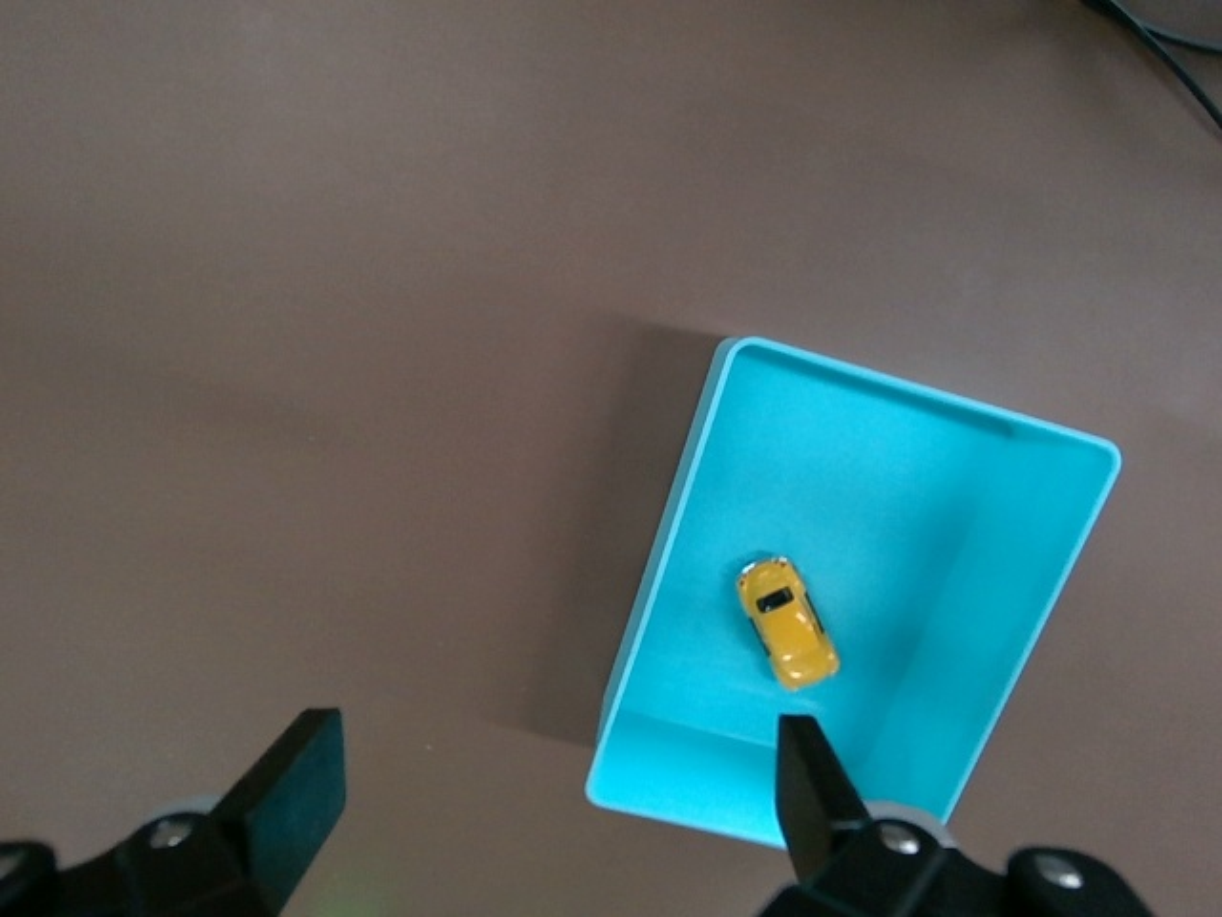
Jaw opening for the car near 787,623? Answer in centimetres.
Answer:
4.4 cm
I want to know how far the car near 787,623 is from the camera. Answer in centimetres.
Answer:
52.6 cm
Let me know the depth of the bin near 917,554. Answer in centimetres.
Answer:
55.0 cm
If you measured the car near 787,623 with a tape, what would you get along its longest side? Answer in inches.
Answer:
4.0 in
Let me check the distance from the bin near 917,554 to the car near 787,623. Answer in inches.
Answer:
4.5 in
